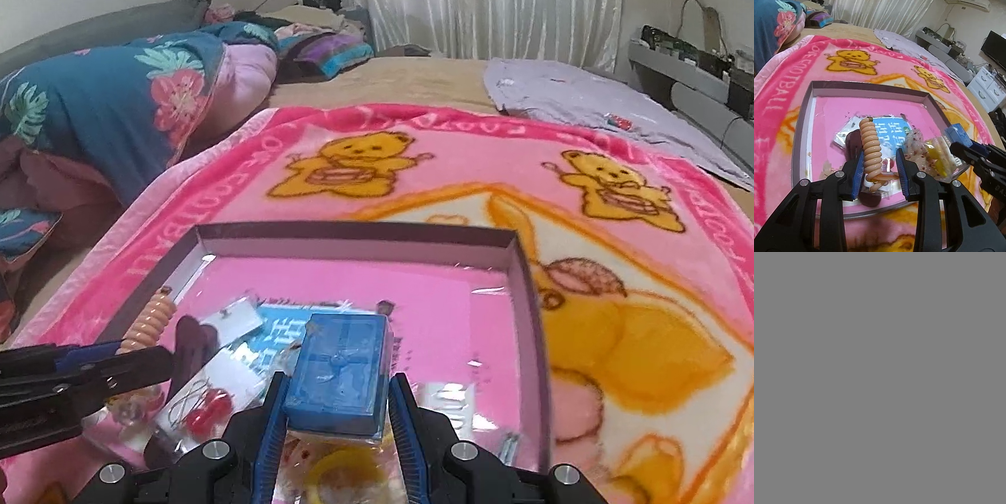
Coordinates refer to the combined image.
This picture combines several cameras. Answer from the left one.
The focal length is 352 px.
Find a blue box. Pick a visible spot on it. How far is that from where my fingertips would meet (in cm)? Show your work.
Where the fingertips would meet: pixel (342, 393), depth ≈ 12.9 cm
Blue box: pixel (343, 373), depth ≈ 10.8 cm
Forward = object depth − fingertip depth = 10.8 − 12.9 = -2.1 cm
Right of the fingertips ≈ 0.0 cm
Down from the fingertips ≈ -1.3 cm
Straight-line distance = √(forward² + right² + down²) = √((-2.1)² + 0.0² + (-1.3)²) = 2.5 cm
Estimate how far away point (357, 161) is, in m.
0.46
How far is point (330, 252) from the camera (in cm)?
30.7
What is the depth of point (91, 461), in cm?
18.7
